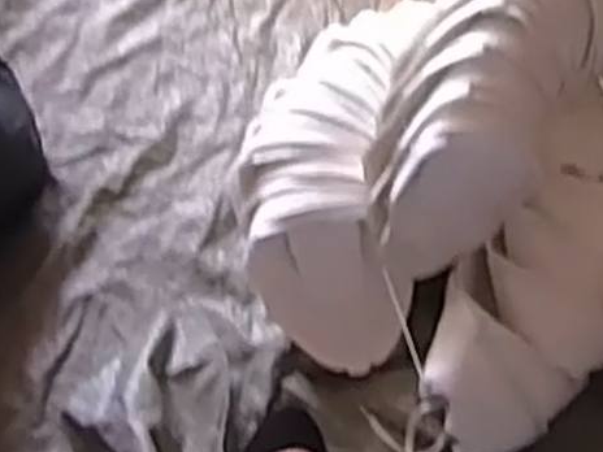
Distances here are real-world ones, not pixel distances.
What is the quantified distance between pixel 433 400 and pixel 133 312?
0.382 m

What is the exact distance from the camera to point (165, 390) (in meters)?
1.156

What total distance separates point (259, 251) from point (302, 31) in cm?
46.0

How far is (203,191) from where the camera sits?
4.359ft

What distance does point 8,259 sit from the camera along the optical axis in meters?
1.241

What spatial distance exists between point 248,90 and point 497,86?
0.476 metres

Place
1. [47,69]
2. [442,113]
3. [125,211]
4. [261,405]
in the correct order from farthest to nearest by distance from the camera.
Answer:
1. [47,69]
2. [125,211]
3. [261,405]
4. [442,113]

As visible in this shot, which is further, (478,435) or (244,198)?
(244,198)

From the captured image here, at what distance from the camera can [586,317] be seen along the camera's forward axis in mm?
1091

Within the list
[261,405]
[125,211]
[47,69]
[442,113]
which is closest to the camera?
[442,113]

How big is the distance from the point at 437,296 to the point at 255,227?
21.9 cm

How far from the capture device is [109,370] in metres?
1.172

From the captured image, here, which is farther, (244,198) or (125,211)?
(125,211)

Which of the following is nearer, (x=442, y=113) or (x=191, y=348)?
(x=442, y=113)

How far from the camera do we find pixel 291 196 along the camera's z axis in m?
1.156

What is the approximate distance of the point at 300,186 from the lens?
1155mm

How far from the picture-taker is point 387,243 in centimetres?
112.8

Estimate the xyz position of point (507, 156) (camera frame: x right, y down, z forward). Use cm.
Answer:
(22.5, -7.6, 111.9)

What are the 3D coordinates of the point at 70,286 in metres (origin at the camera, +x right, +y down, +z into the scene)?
(-0.277, 0.073, 1.241)

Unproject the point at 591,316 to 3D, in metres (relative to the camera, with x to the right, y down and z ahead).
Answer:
(0.311, 0.097, 1.089)

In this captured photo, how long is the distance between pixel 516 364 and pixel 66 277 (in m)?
0.547

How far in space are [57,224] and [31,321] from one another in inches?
5.55

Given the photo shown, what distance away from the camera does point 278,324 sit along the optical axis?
1.172m
